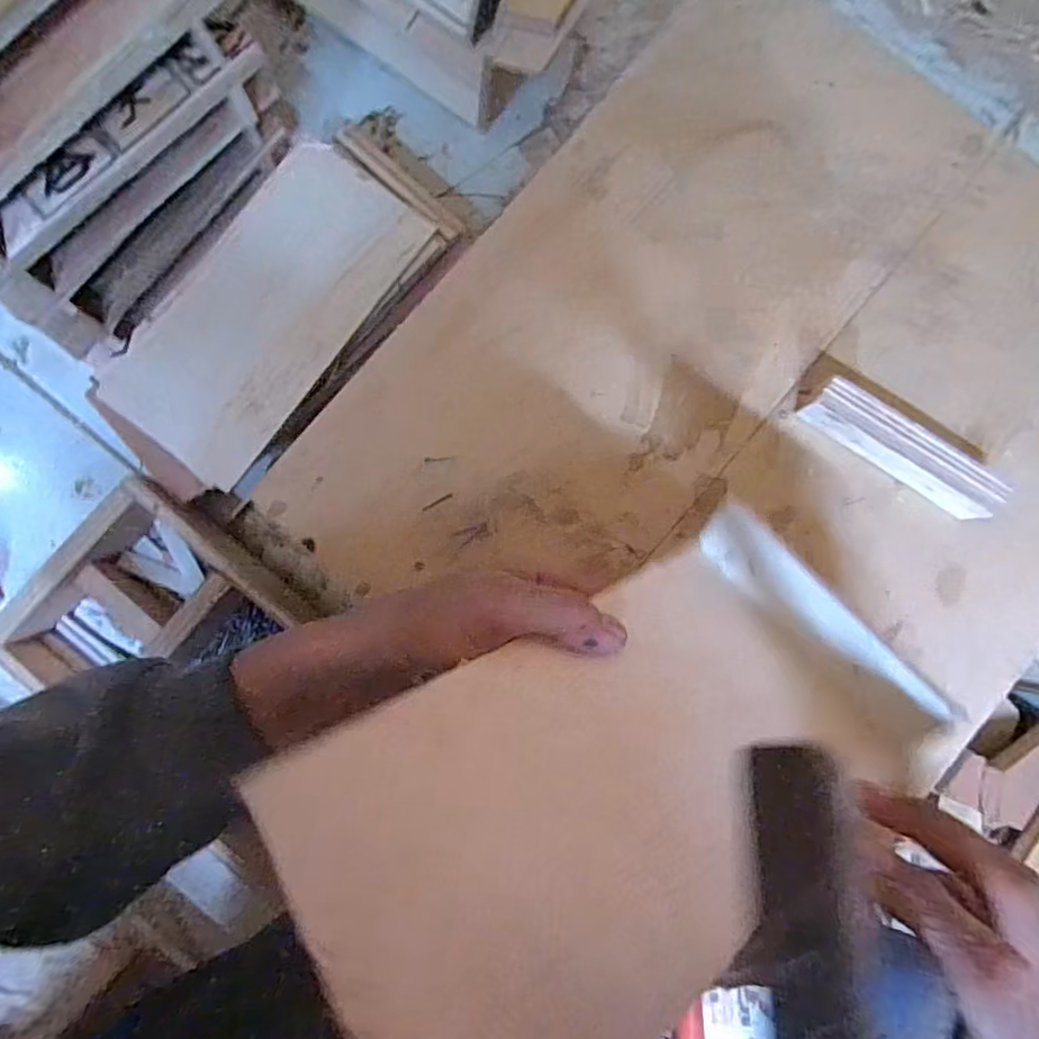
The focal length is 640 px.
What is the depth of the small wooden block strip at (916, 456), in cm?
38.4
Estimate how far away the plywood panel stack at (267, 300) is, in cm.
47.6
